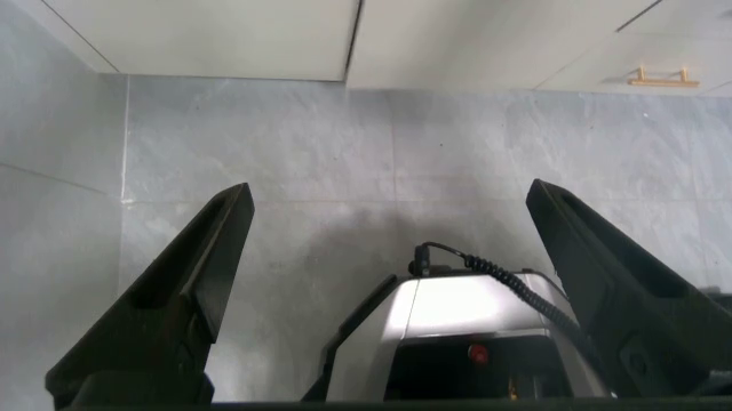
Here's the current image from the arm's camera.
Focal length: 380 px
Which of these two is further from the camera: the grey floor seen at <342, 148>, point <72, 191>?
grey floor seen at <342, 148>
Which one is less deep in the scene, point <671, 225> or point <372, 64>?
point <372, 64>
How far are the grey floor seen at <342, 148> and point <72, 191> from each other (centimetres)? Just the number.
49.5
